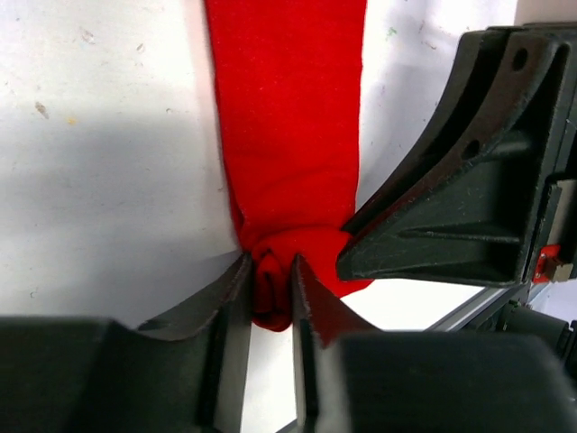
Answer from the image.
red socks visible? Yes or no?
yes
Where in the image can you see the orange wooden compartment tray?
This image doesn't seem to have an orange wooden compartment tray in it.
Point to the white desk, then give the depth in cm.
(109, 180), 11.1 cm
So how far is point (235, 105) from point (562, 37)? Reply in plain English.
I get 10.9 cm.
